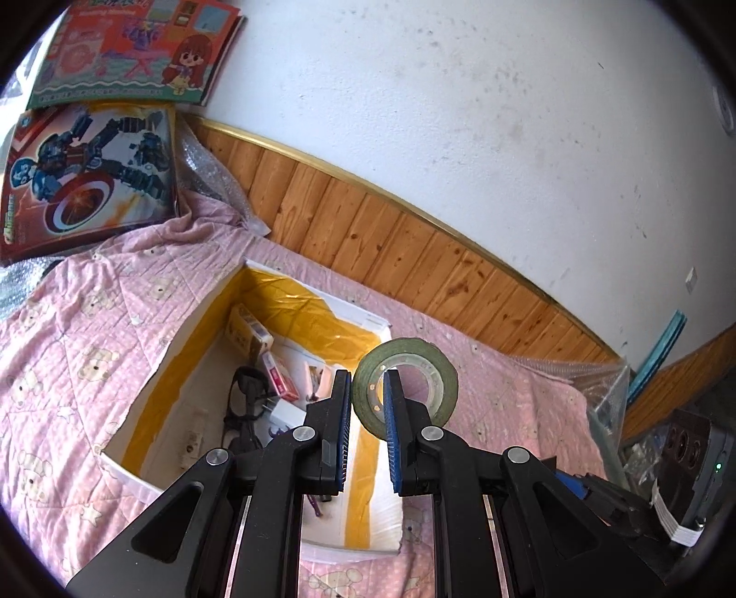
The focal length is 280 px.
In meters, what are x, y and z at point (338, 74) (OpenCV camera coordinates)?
(-0.057, -0.516, 0.481)

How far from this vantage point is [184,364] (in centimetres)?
26.0

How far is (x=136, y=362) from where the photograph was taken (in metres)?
0.273

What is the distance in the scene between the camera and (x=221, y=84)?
491 millimetres

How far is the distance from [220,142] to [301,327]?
1.786ft

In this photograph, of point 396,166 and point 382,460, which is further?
point 396,166

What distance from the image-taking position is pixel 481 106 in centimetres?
48.5

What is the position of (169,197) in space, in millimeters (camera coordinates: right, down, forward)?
(-416, -231, 471)

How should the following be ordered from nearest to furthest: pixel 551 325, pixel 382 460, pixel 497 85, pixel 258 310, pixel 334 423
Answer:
pixel 334 423
pixel 382 460
pixel 258 310
pixel 497 85
pixel 551 325

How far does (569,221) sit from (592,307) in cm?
31.3

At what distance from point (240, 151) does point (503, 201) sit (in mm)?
654

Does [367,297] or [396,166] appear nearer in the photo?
[396,166]

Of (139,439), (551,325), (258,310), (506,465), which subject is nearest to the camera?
(506,465)

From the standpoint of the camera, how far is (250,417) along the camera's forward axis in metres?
0.288

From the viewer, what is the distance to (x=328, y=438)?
0.076 metres

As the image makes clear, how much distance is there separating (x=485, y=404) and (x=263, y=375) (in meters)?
0.464

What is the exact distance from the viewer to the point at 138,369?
0.880 feet

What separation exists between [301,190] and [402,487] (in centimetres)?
66.6

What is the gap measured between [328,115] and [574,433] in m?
1.085

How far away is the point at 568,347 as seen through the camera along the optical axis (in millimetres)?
764

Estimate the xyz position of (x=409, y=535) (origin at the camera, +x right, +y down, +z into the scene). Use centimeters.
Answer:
(5.6, 28.5, 26.3)

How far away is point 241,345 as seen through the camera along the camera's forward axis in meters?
0.368

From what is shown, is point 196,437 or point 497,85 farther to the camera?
point 497,85
